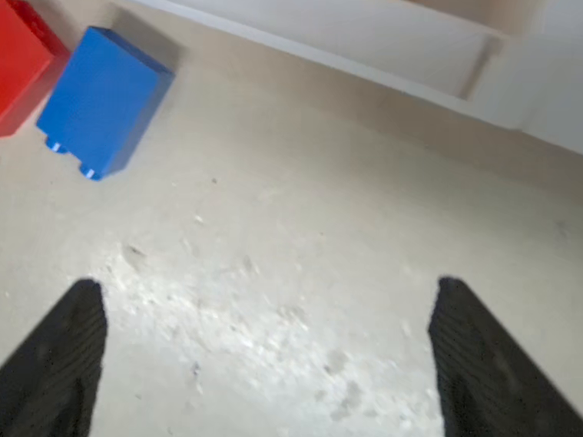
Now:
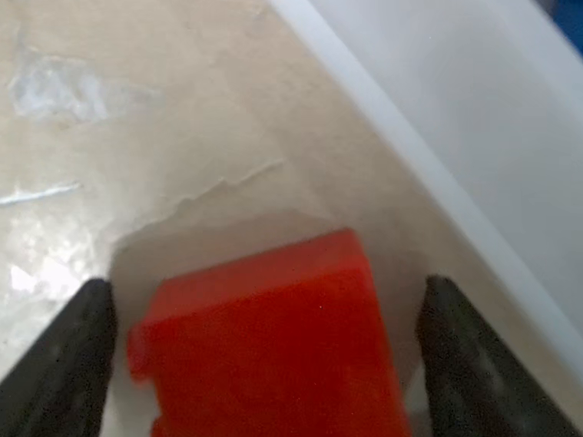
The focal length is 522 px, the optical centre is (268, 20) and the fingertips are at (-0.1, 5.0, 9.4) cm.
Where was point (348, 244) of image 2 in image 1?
[3, 0]
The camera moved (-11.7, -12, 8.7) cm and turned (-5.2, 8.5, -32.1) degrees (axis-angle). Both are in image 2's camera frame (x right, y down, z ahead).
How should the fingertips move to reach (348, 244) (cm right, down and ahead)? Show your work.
In image 1: (3, 0)
Lens distortion: small
Corrected for the turn = (3, 0) rotated by (5.2, -8.5, 32.1) degrees = (-33, -226)
Parallax in y = -226 - 244 = -470 px
Pixels from centre = -226 - 20 = -246 px
Depth = (focal length * move down - pixels from centre * move ahead) / parallax = (522 * (-12) - (-246) * 8.7) / (-470) = (-6264 - (-2140.2)) / (-470) = -4123.8 / (-470) = 8.8 cm
Right of the camera ≈ 1.4 cm
Down from the camera ≈ 3.5 cm
From the fingertips = (right, down, depth) - fingertips = (1.4, 3.5, 8.8) - (-0.1, 5.0, 9.4) = (1.5, -1.5, -0.6) cm
Is that point where the fingertips would close? maybe
